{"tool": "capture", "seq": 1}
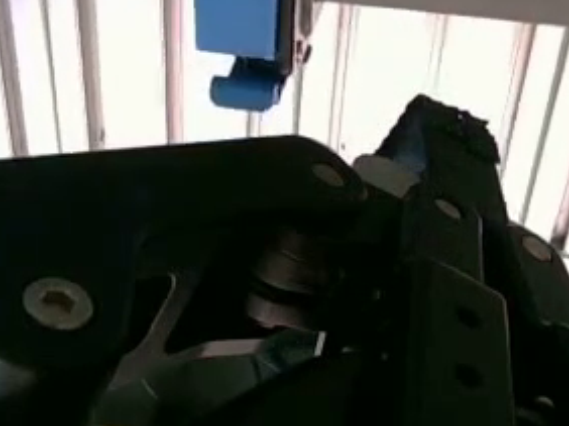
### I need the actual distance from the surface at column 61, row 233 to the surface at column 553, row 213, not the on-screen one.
0.352 m.

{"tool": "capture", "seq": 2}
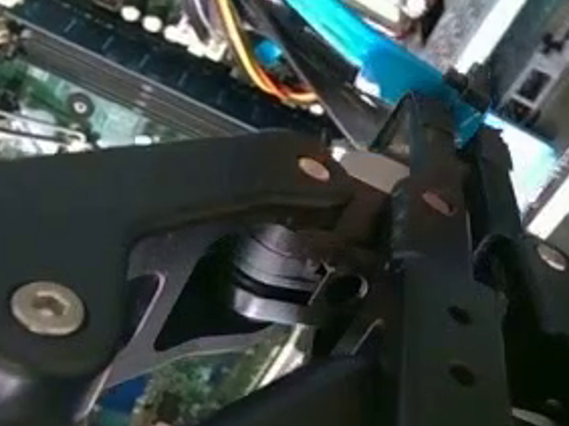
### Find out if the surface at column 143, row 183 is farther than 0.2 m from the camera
No.

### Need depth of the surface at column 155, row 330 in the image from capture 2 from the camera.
0.100 m.

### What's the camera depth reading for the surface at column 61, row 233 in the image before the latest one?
0.084 m.

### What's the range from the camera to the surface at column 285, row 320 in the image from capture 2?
0.109 m.

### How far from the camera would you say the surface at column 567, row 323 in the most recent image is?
0.106 m.

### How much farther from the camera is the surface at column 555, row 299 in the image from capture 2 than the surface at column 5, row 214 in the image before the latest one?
0.028 m.

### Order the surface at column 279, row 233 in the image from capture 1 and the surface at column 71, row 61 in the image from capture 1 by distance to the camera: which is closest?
The surface at column 279, row 233 in the image from capture 1.

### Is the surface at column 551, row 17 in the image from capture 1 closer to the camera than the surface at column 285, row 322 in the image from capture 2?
No.

